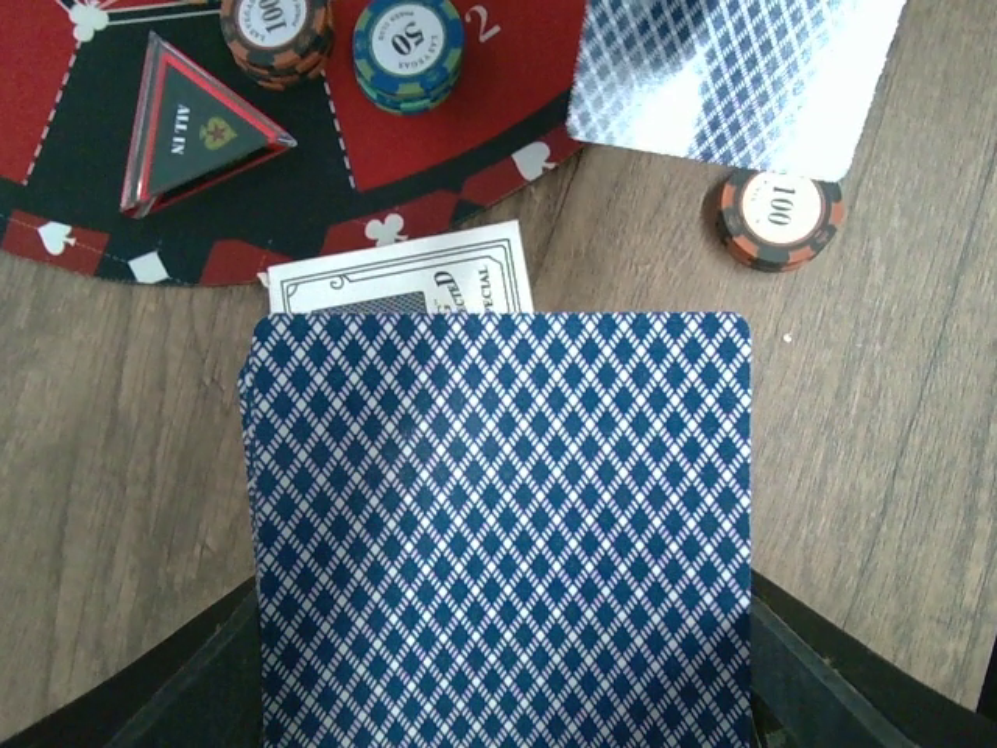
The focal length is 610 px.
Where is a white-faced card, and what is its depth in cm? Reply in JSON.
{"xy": [396, 281], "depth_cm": 20.7}
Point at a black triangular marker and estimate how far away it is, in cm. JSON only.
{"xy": [193, 123], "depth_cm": 22.8}
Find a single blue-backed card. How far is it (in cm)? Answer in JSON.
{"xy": [732, 70], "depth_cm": 12.8}
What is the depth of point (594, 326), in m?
0.07
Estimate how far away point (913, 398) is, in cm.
20.8
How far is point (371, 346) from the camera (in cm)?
7.5
